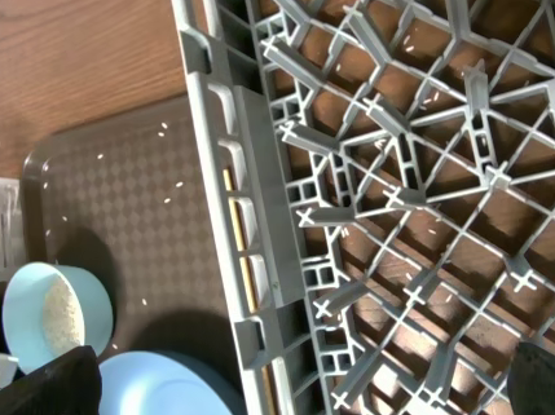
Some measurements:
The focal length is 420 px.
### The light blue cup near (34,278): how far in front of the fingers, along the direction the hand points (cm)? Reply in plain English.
About 29.0 cm, forward only.

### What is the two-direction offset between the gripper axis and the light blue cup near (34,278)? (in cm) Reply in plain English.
Move 28.0 cm left and 15.3 cm down.

